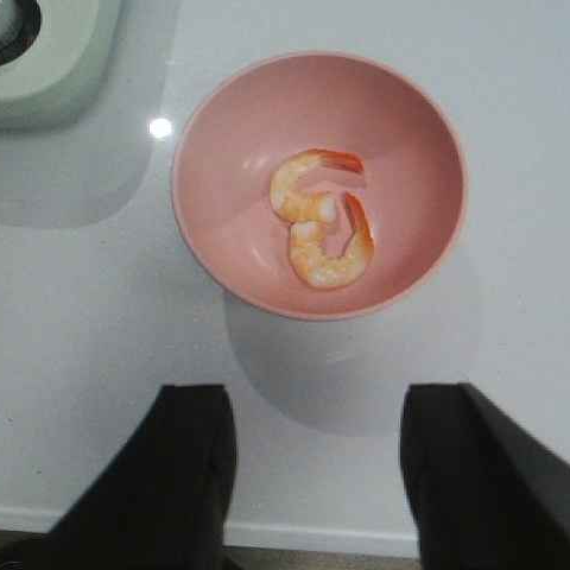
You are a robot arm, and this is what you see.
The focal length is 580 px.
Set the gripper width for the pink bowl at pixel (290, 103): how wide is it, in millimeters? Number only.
132
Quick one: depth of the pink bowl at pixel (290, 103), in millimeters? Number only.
304
